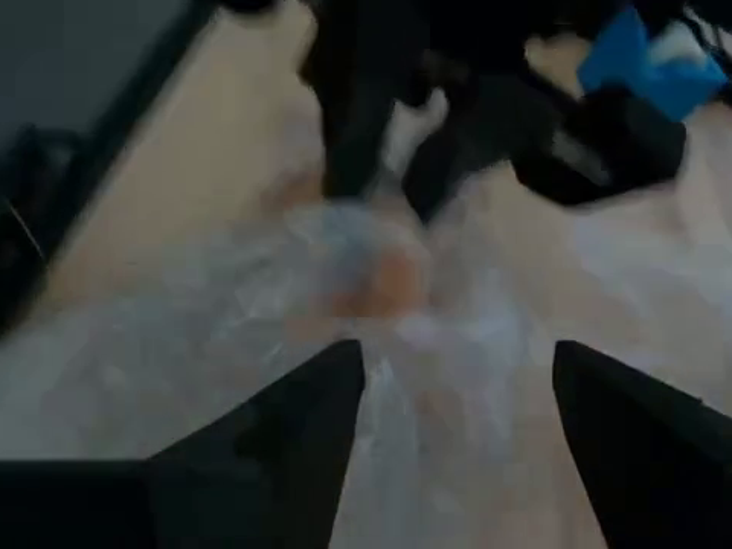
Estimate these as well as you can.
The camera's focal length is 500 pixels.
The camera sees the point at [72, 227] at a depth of 9.5 inches.
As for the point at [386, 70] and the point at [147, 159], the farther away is the point at [147, 159].
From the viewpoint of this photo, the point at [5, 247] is 8.5 inches away.
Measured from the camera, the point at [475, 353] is 10.5 inches away.
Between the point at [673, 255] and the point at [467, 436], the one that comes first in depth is the point at [467, 436].
